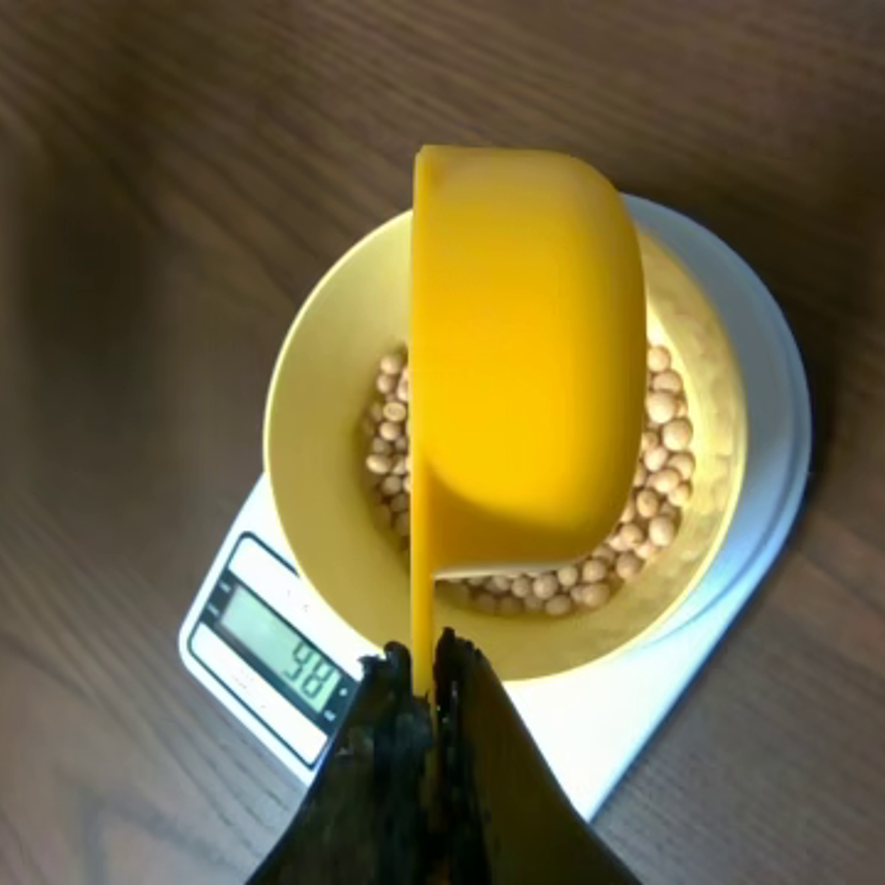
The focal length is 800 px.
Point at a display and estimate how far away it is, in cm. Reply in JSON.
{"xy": [291, 655], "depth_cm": 27.7}
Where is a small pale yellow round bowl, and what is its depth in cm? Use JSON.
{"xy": [350, 328], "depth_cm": 22.3}
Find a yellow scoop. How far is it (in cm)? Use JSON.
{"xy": [529, 318], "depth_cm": 9.8}
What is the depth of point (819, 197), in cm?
24.3
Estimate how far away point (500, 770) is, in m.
0.07
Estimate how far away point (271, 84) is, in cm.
33.1
